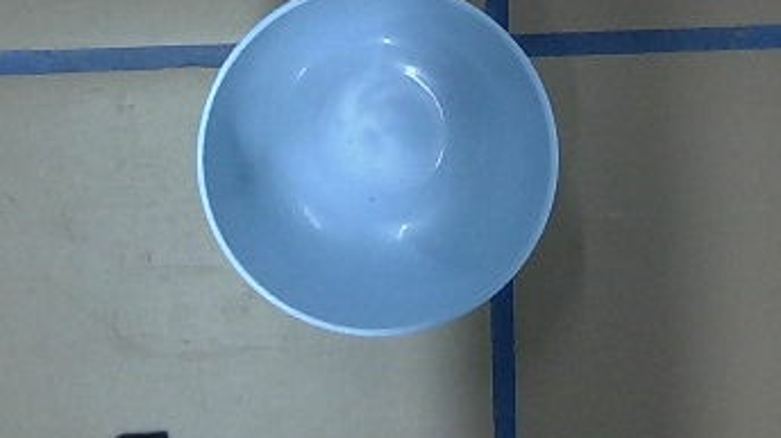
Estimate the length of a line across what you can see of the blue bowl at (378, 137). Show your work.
True size ~ 14.2 cm
Edge pixels: (198, 157), (557, 157)
Size in the image = 557 - 198 = 359 px
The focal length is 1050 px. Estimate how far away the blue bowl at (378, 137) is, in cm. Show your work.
Distance from the camera = focal length * true size / size in the image = 1050 * 14.2 / 359 = 41.5 cm
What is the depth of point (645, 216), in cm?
45.5
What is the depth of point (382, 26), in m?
0.436
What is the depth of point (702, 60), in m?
0.446
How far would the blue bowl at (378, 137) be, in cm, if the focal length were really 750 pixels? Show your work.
Distance from the camera = focal length * true size / size in the image = 750 * 14.2 / 359 = 29.7 cm
